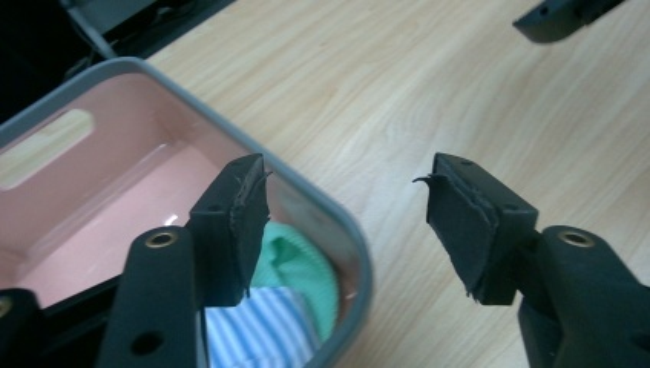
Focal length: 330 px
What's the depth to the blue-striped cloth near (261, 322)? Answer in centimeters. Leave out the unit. 18.2
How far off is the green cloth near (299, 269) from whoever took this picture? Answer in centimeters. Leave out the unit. 20.9
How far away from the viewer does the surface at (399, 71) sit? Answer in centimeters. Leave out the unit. 31.2
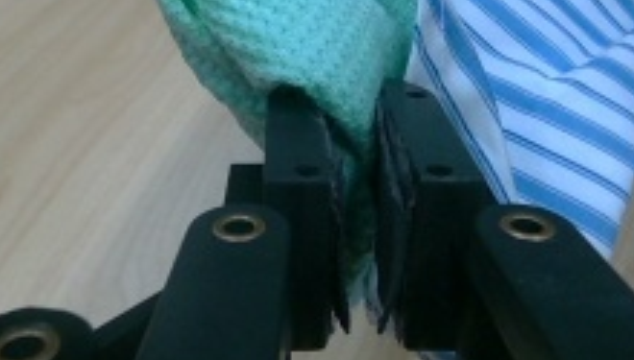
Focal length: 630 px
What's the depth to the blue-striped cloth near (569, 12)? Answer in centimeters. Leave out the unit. 13.5
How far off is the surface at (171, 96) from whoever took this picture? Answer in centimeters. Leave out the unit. 27.8
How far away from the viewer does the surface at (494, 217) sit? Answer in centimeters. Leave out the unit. 7.7
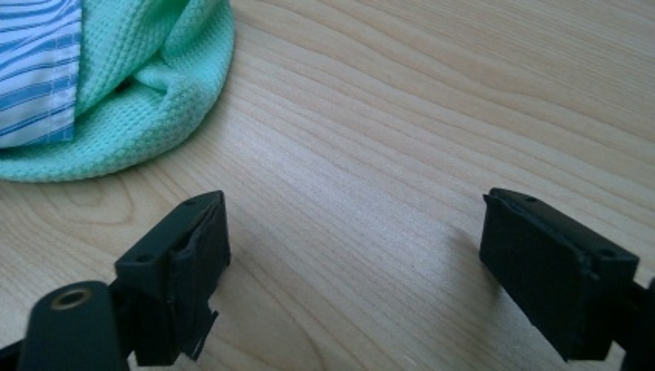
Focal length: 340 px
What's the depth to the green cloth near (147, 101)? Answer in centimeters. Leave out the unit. 12.5
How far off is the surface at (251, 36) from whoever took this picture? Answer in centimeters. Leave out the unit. 15.2
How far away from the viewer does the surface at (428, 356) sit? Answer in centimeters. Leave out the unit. 8.9
